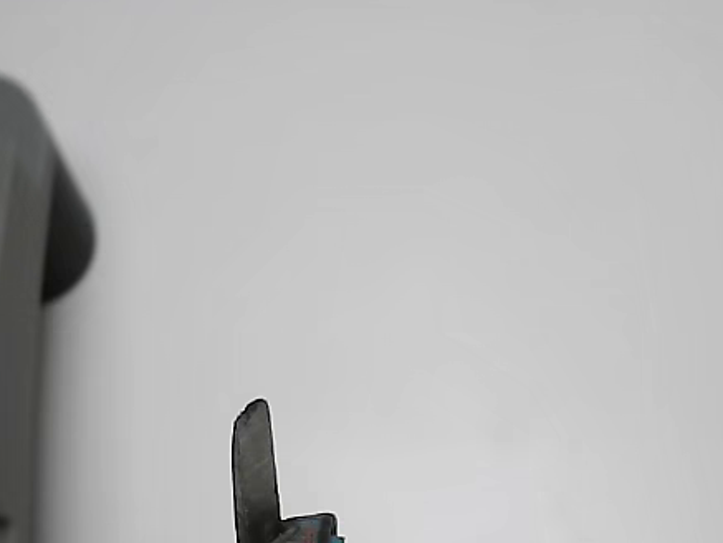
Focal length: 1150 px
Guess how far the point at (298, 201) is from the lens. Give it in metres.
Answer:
Around 0.329 m.
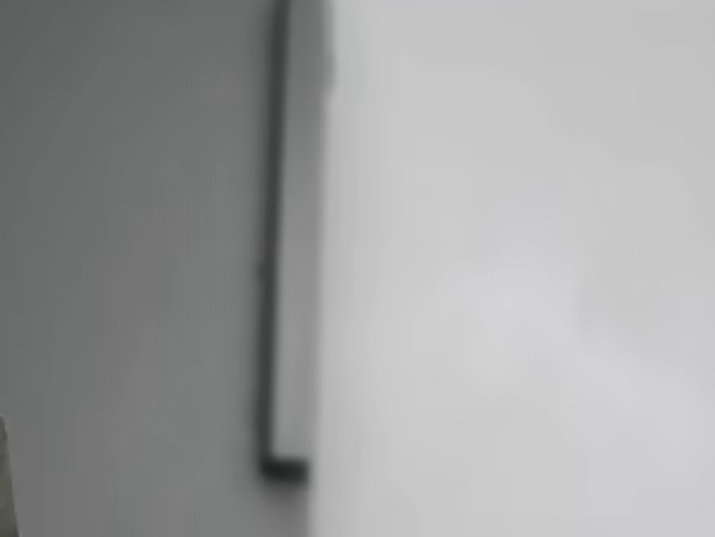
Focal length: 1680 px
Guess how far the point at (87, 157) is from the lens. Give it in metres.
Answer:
Around 0.281 m.
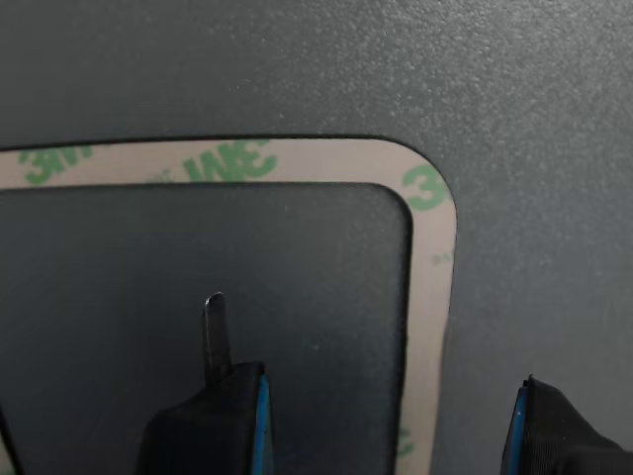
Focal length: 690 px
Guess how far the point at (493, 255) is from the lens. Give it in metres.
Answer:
Around 0.176 m.
